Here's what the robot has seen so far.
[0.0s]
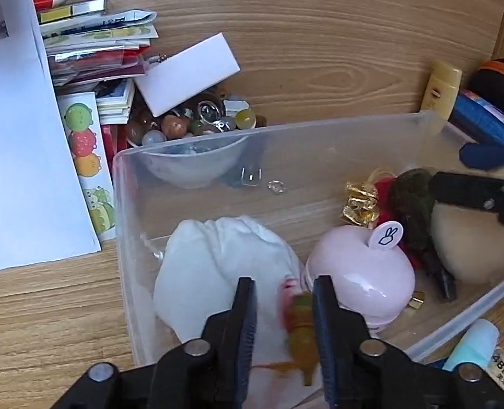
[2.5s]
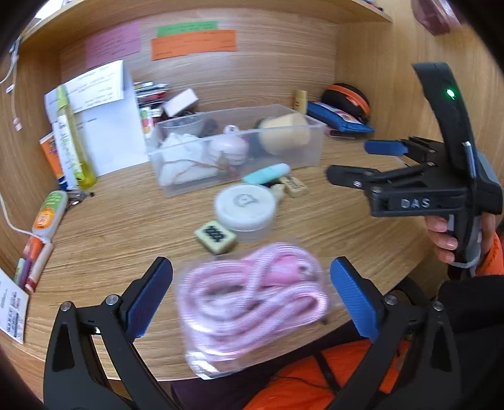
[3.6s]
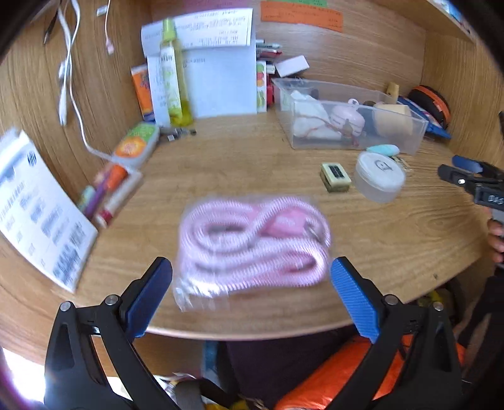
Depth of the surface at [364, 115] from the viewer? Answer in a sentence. The distance from the camera to the surface at [364, 115] is 21.4 cm.
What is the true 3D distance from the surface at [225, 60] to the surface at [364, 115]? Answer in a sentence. The vector from the surface at [225, 60] to the surface at [364, 115] has a length of 25.5 cm.
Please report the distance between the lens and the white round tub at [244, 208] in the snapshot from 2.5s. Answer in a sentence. Relative to the camera, the white round tub at [244, 208] in the snapshot from 2.5s sits at a depth of 18.9 cm.
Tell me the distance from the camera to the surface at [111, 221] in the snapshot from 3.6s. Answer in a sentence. The surface at [111, 221] in the snapshot from 3.6s lies at roughly 17.2 cm from the camera.
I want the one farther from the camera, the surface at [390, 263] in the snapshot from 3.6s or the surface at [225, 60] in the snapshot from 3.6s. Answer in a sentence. Comparing the surface at [225, 60] in the snapshot from 3.6s and the surface at [390, 263] in the snapshot from 3.6s, the more distant object is the surface at [225, 60] in the snapshot from 3.6s.
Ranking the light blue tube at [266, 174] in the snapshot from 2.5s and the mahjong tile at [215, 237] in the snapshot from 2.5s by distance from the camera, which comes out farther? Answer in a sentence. Of the two, the light blue tube at [266, 174] in the snapshot from 2.5s and the mahjong tile at [215, 237] in the snapshot from 2.5s, the farther is the light blue tube.
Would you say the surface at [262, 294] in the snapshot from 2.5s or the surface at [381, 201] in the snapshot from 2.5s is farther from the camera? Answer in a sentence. Between the surface at [262, 294] in the snapshot from 2.5s and the surface at [381, 201] in the snapshot from 2.5s, the greater distance from the camera belongs to the surface at [262, 294] in the snapshot from 2.5s.
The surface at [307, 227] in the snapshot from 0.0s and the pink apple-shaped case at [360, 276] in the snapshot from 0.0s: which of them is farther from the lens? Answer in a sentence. Comparing how far the surface at [307, 227] in the snapshot from 0.0s and the pink apple-shaped case at [360, 276] in the snapshot from 0.0s are from the camera, the farther is the surface at [307, 227] in the snapshot from 0.0s.
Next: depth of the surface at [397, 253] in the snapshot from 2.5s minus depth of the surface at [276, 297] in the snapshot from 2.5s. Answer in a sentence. Relative to the surface at [276, 297] in the snapshot from 2.5s, the surface at [397, 253] in the snapshot from 2.5s is further back by 4.7 cm.
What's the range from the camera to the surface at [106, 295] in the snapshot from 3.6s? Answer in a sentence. From the lens, the surface at [106, 295] in the snapshot from 3.6s is about 11.4 cm away.
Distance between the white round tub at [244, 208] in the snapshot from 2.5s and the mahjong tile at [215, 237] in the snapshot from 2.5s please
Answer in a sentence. Going straight from the white round tub at [244, 208] in the snapshot from 2.5s to the mahjong tile at [215, 237] in the snapshot from 2.5s covers 4.0 cm.
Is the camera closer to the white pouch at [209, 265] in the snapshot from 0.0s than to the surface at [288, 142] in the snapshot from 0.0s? yes
